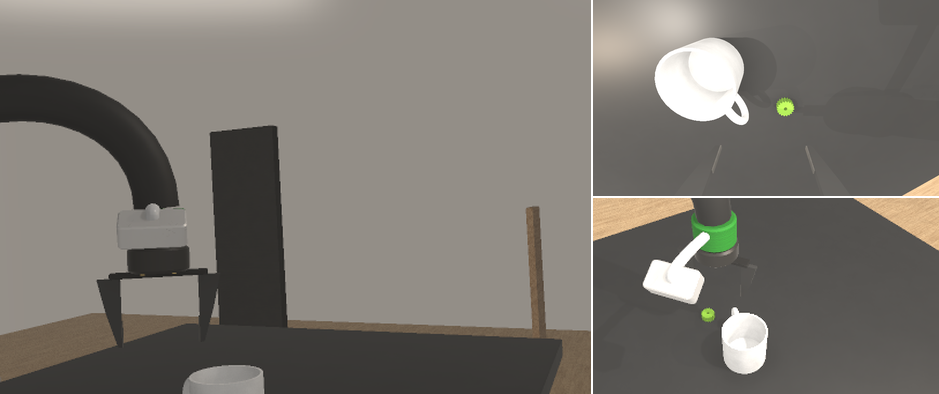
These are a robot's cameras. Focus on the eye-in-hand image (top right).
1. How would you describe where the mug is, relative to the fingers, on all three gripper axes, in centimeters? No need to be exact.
It needs 9 centimeters left, 3 centimeters up and 10 centimeters forward.
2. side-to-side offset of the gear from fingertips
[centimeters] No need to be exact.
3 centimeters right, more or less.
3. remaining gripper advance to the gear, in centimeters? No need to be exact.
Something like 9 centimeters.
